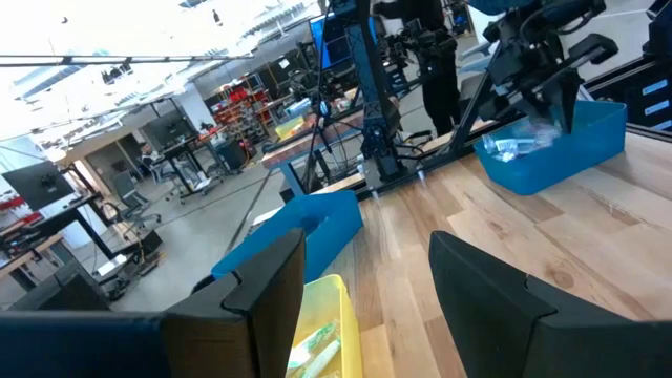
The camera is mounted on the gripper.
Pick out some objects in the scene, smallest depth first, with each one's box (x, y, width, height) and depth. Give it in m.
- clear plastic bag: [286, 319, 54, 59], 0.388 m
- yellow plastic bin: [293, 275, 69, 103], 0.438 m
- blue plastic bin: [475, 101, 152, 94], 0.474 m
- blue plastic bin: [211, 191, 151, 91], 0.587 m
- computer monitor: [2, 161, 72, 50], 3.333 m
- black standing desk: [27, 193, 90, 67], 3.355 m
- black office chair: [105, 171, 57, 69], 4.975 m
- computer monitor: [240, 74, 21, 15], 5.257 m
- computer monitor: [143, 110, 52, 37], 5.267 m
- black standing desk: [154, 135, 53, 63], 5.319 m

